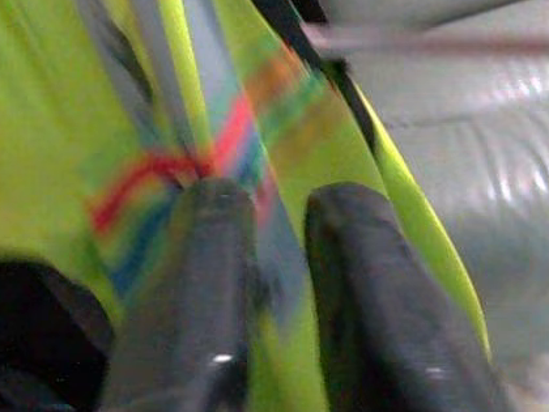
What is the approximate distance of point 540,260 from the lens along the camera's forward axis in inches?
22.26

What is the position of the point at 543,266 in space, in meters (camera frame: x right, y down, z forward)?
(0.281, 0.062, 0.570)

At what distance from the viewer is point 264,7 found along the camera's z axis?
14.1 cm

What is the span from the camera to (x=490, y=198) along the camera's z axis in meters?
0.567

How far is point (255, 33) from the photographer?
0.457ft

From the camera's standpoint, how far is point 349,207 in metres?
0.083

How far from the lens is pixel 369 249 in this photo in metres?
0.071

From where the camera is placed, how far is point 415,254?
2.85 inches

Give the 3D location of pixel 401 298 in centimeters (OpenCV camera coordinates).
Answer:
(1.5, 1.1, 6.3)

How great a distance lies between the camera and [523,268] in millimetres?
576

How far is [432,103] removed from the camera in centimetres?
72.2

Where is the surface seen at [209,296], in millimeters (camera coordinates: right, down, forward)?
(-8, 11, 62)
